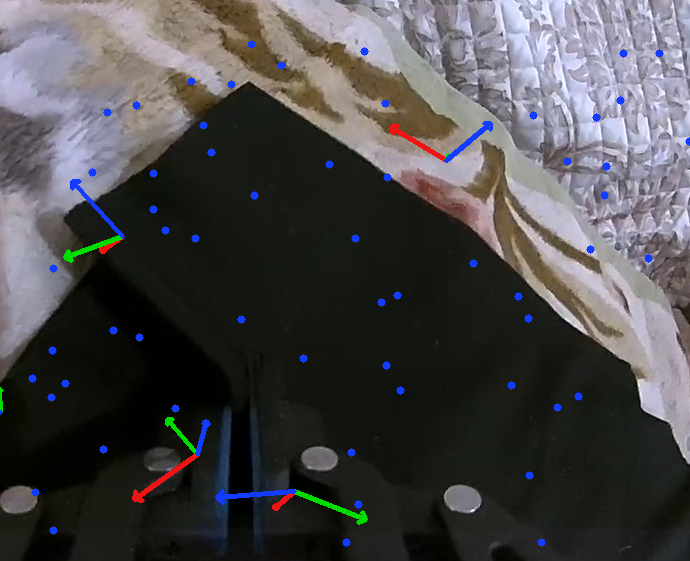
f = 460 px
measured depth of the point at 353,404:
14.2 cm
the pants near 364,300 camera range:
16.3 cm
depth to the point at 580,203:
50.7 cm
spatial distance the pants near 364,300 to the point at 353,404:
3.8 cm
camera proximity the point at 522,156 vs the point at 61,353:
the point at 61,353
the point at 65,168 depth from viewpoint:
9.8 cm
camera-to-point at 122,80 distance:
12.5 cm
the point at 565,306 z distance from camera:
31.9 cm
